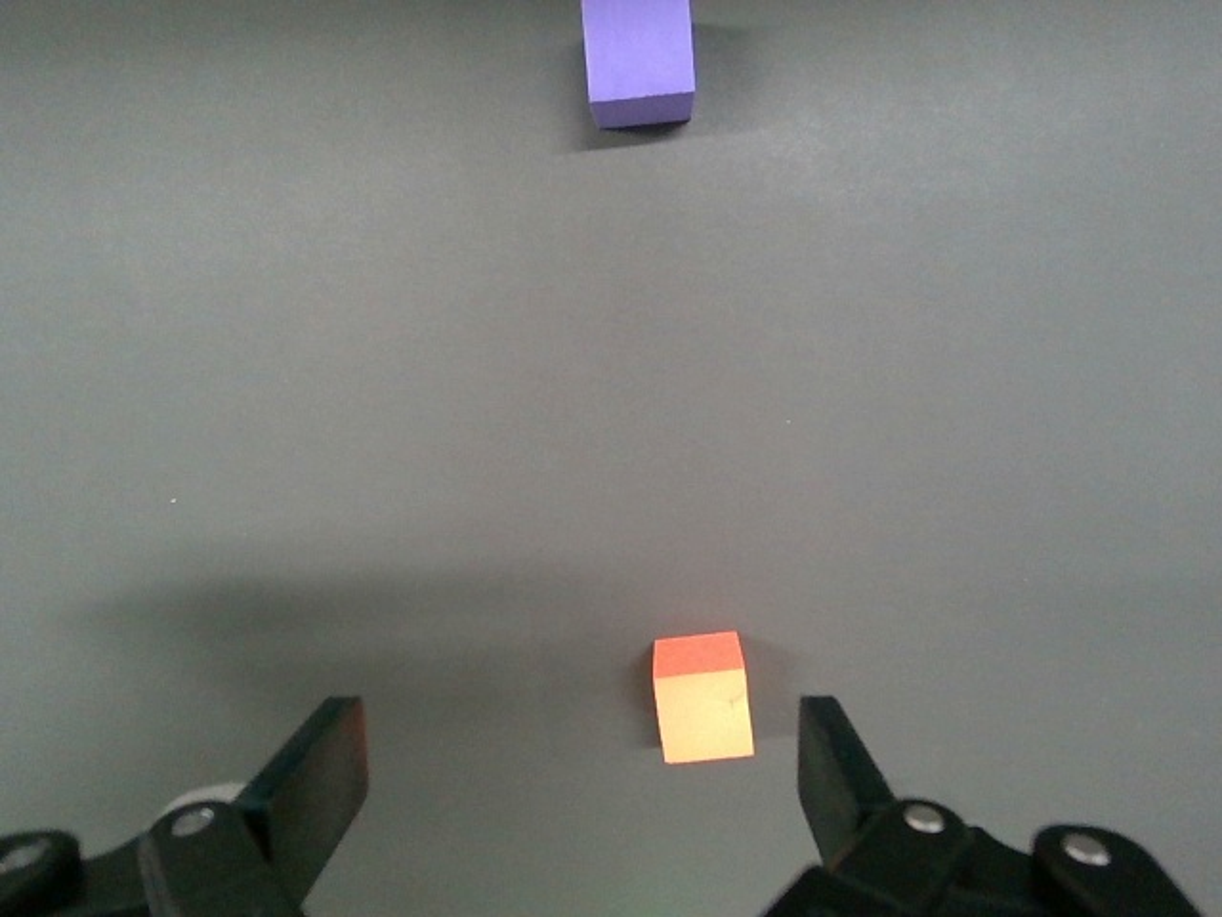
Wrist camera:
Of the orange block seen at column 699, row 698 and the purple block seen at column 634, row 58, the one farther from the camera is the orange block.
The physical width of the orange block seen at column 699, row 698 comes out to 6.1 cm.
